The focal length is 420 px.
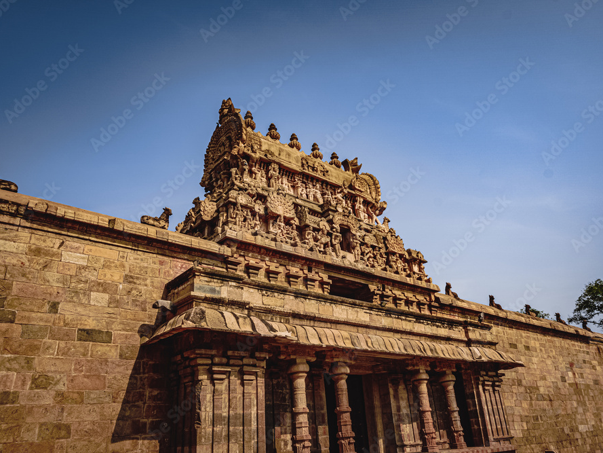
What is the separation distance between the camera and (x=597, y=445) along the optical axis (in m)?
18.7

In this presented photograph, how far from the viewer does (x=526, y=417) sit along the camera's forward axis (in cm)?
1643

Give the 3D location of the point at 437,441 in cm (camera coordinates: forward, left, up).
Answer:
(1243, -400, -632)

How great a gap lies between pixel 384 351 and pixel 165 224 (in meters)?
6.29

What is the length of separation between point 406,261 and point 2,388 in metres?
14.9

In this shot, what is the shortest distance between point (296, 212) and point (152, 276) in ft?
23.3

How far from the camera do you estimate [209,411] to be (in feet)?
24.6

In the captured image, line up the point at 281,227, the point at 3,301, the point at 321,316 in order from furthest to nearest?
the point at 281,227 → the point at 321,316 → the point at 3,301

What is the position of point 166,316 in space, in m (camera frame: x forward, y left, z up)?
(9.23, 2.92, -1.94)

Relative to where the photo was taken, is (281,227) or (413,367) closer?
(413,367)

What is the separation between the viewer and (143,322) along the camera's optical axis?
30.1ft

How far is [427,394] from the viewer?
11.6 m

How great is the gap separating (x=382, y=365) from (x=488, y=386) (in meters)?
4.07

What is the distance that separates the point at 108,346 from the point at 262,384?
3.16 metres

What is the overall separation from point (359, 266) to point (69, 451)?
34.7 feet

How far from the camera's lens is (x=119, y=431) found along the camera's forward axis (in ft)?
26.3

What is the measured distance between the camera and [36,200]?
8.91 meters

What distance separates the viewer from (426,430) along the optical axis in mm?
10915

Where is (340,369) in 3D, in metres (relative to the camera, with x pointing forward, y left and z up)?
(10.04, -0.94, -3.40)

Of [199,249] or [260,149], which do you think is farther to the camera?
[260,149]

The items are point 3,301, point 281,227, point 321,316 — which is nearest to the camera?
point 3,301

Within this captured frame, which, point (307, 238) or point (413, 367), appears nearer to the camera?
point (413, 367)

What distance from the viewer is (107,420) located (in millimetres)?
7954
